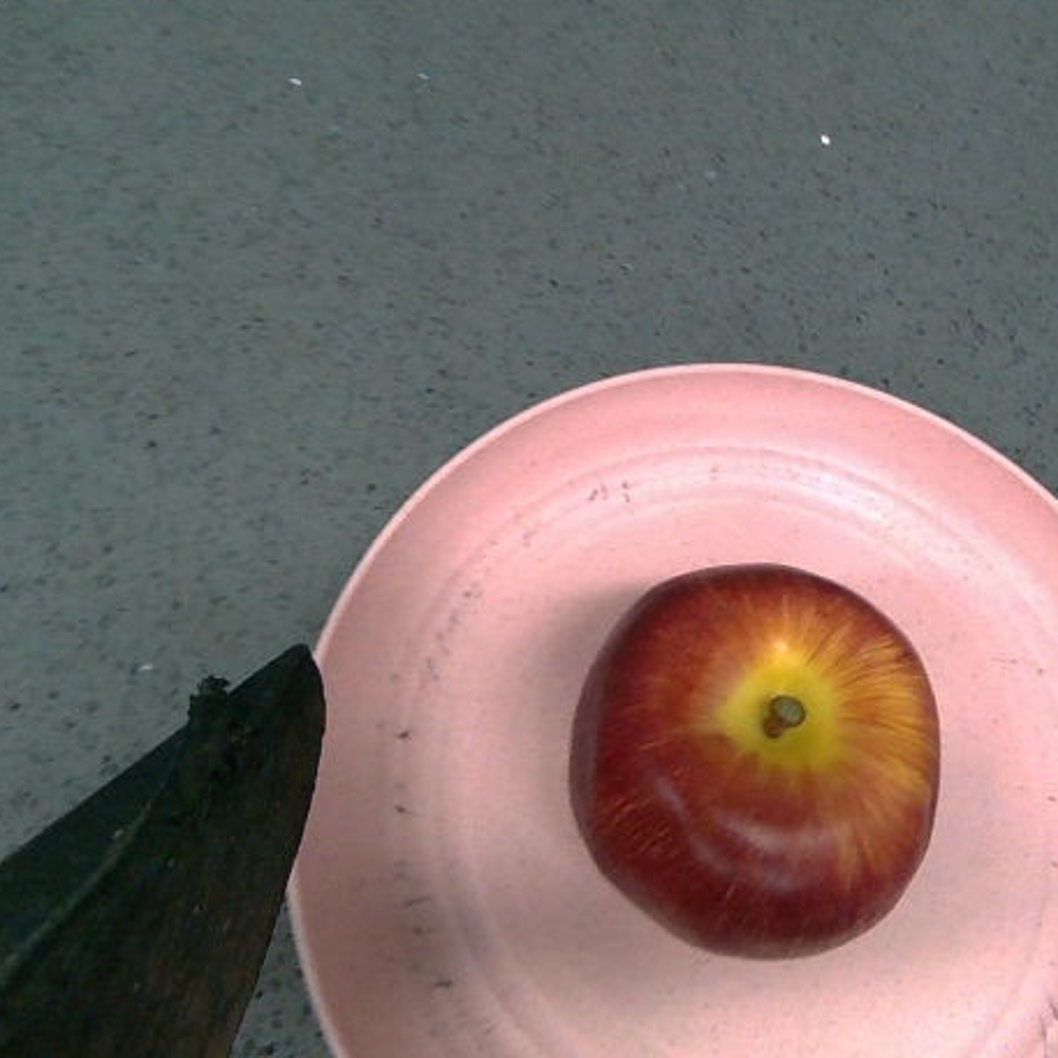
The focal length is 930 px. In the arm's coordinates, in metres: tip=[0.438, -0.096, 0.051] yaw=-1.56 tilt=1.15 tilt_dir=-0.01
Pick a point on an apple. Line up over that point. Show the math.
Apple: pixel (758, 739)
Going straight down, the gripper lands at: (636, 885)
Offset right in the image ≈ 0.021 m
Offset up in the image ≈ 0.022 m
Image right, in the arm's axes = (cos(yaw), sin(yaw)) = (cos(-1.56), sin(-1.56)) = (0.011, -1.000)
Image up, in the arm's axes = (-sin(yaw), cos(yaw)) = (1.000, 0.011)
Move = offset right * image right + offset up * image up = 0.021 * (0.011, -1.000) + 0.022 * (1.000, 0.011) = (0.022, -0.021) m
New position = tip + move = (0.438, -0.096) + (0.022, -0.021) = (0.460, -0.117) m
Distance to move = sqrt(0.022^2 + (-0.021)^2) = 0.030 m
Lined up already (within 0.02 m)? 0.030 >= 0.02, so no
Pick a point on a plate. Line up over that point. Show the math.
Plate: pixel (459, 924)
Going straight down, the gripper lands at: (636, 885)
Offset right in the image ≈ -0.036 m
Offset up in the image ≈ 0.003 m
Image right, in the arm's axes = (cos(yaw), sin(yaw)) = (cos(-1.56), sin(-1.56)) = (0.011, -1.000)
Image up, in the arm's axes = (-sin(yaw), cos(yaw)) = (1.000, 0.011)
Move = offset right * image right + offset up * image up = -0.036 * (0.011, -1.000) + 0.003 * (1.000, 0.011) = (0.003, 0.036) m
New position = tip + move = (0.438, -0.096) + (0.003, 0.036) = (0.441, -0.060) m
Distance to move = sqrt(0.003^2 + 0.036^2) = 0.036 m
Lined up already (within 0.02 m)? 0.036 >= 0.02, so no
